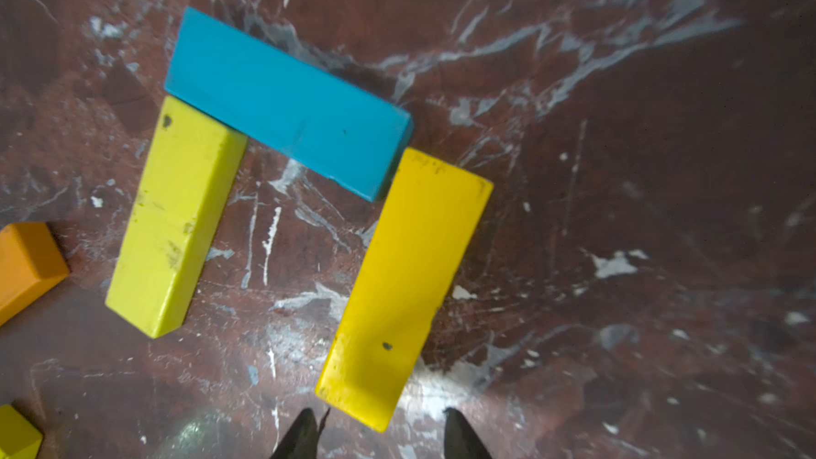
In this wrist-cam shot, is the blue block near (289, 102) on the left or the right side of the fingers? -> Easy: left.
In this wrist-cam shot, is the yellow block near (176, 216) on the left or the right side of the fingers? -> Easy: left.
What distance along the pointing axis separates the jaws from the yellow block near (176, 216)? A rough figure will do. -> The yellow block near (176, 216) is 5 cm ahead.
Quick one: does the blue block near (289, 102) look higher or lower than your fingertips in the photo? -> In the photo, the blue block near (289, 102) appears higher than the fingertips.
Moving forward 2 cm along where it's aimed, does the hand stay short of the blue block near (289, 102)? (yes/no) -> Yes.
